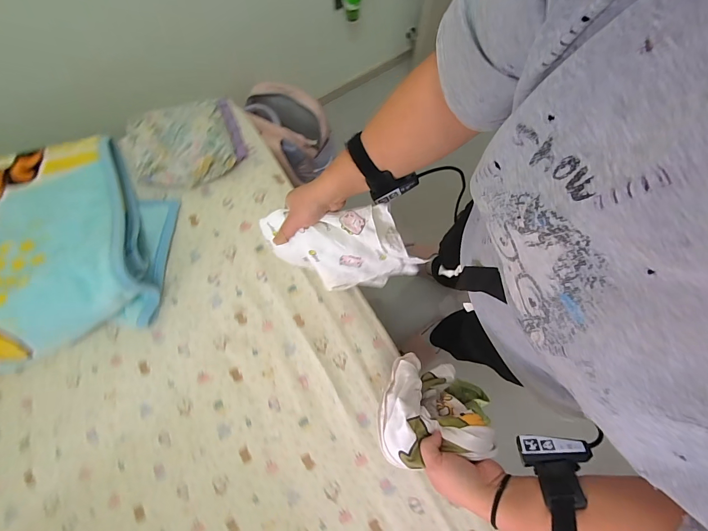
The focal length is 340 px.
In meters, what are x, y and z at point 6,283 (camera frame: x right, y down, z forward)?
(-0.644, 0.033, 0.632)

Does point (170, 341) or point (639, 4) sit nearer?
point (639, 4)

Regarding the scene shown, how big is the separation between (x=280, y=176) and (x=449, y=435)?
65.1cm

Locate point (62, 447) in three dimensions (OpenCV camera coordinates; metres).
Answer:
(-0.567, 0.354, 0.663)

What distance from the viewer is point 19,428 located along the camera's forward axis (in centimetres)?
66.8

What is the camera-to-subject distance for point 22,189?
704 mm

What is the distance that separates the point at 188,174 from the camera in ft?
2.43

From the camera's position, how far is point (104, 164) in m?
0.73

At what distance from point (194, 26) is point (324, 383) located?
1.16 m

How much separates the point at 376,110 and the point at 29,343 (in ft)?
4.38

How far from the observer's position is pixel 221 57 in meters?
1.24

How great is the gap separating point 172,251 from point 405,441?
0.63m

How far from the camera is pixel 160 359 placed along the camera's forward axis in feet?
2.33

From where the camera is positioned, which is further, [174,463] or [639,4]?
[174,463]

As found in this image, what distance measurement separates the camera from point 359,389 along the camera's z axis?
69.2 cm

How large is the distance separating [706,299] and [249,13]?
140.3 centimetres

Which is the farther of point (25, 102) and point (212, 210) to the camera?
point (25, 102)

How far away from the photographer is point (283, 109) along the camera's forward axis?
42.38 inches

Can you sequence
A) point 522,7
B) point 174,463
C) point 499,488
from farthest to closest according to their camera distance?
point 174,463 > point 499,488 > point 522,7

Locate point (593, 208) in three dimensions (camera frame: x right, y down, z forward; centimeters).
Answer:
(13.1, -3.1, 18.6)

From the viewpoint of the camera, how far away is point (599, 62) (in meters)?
0.17

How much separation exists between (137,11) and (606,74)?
1.25 meters

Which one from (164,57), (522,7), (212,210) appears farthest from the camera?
(164,57)
